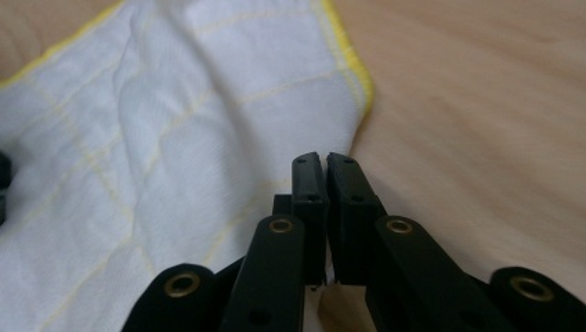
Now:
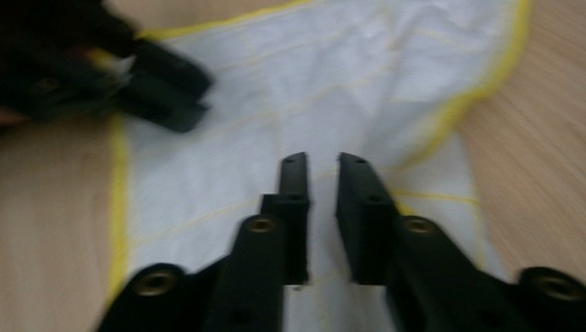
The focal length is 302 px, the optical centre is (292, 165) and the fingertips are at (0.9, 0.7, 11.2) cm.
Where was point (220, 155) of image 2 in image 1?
[51, 233]
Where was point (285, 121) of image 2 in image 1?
[110, 155]
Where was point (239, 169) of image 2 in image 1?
[74, 238]
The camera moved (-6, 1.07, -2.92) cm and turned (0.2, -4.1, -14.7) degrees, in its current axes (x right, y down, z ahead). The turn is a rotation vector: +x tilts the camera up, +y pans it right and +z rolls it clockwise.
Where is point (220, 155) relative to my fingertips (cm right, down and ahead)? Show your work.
Same point in image 1: (51, 233)
Lens distortion: small
With the camera's turn undone = (51, 233) rotated by (-0.2, 4.1, 14.7) degrees = (75, 173)
Shift in x = 75 - 220 = -145 px
Pixels from centre = 75 - 292 = -217 px
Depth = (focal length * move right - pixels from centre * move ahead) / shift = (302 * (-6) - (-217) * (-2.92)) / (-145) = (-1812 - 633.64) / (-145) = -2445.64 / (-145) = 16.9 cm
Right of the camera = (x - centre x) * depth / focal length = (220 - 292) * 16.9 / 302 = -4.0 cm
Down from the camera = (y - centre y) * depth / focal length = (155 - 165) * 16.9 / 302 = -0.6 cm
From the fingertips = (right, down, depth) - fingertips = (-4.0, -0.6, 16.9) - (0.9, 0.7, 11.2) = (-4.9, -1.3, 5.7) cm
Between the fingers? no
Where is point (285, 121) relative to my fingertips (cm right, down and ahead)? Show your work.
Same point in image 1: (110, 155)
Lens distortion: small
With the camera's turn undone = (110, 155) rotated by (-0.2, 4.1, 14.7) degrees = (146, 115)
Shift in x = 146 - 285 = -139 px
Pixels from centre = 146 - 292 = -146 px
Depth = (focal length * move right - pixels from centre * move ahead) / shift = (302 * (-6) - (-146) * (-2.92)) / (-139) = (-1812 - 426.32) / (-139) = -2238.32 / (-139) = 16.1 cm
Right of the camera = (x - centre x) * depth / focal length = (285 - 292) * 16.1 / 302 = -0.4 cm
Down from the camera = (y - centre y) * depth / focal length = (121 - 165) * 16.1 / 302 = -2.3 cm
From the fingertips = (right, down, depth) - fingertips = (-0.4, -2.3, 16.1) - (0.9, 0.7, 11.2) = (-1.3, -3.0, 4.9) cm
Between the fingers? no
